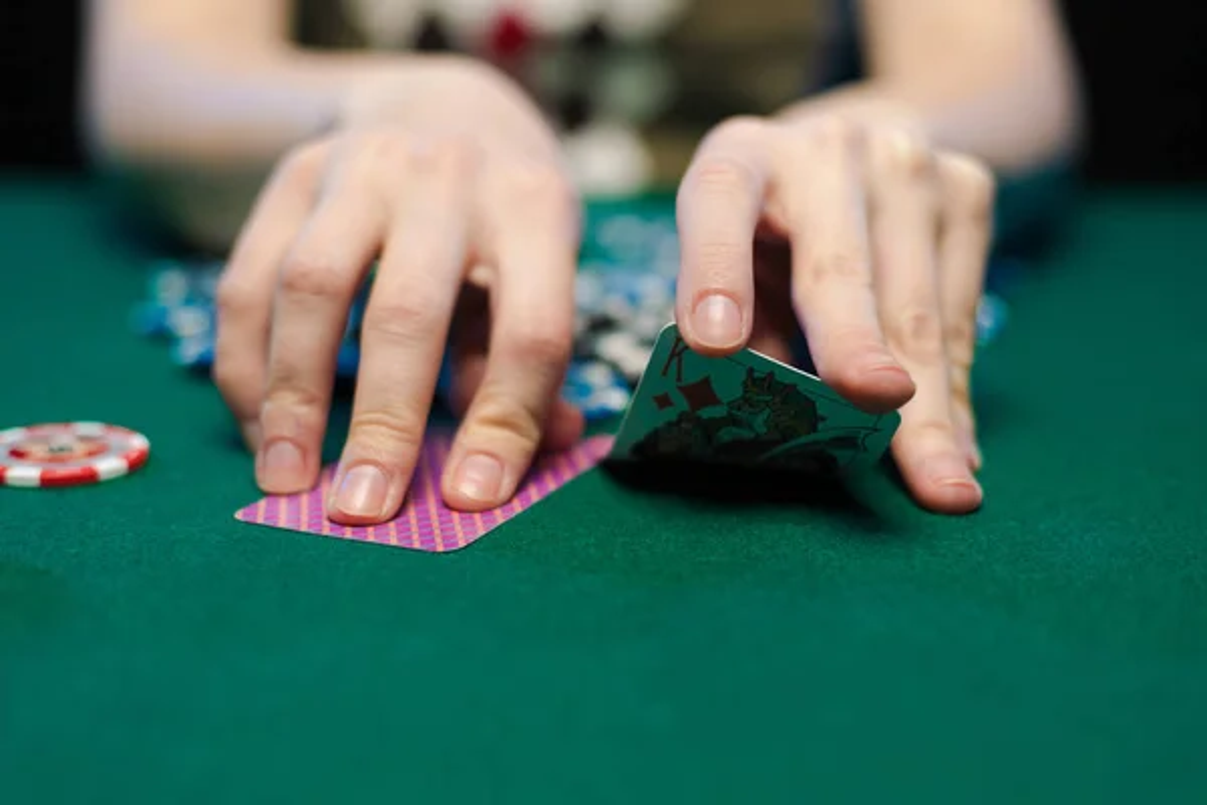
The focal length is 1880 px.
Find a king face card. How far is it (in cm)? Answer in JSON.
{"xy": [745, 415], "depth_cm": 46.4}
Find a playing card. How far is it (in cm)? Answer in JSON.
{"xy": [425, 500], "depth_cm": 47.3}
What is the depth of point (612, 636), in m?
0.405
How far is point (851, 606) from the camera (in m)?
0.420
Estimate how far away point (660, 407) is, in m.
0.468
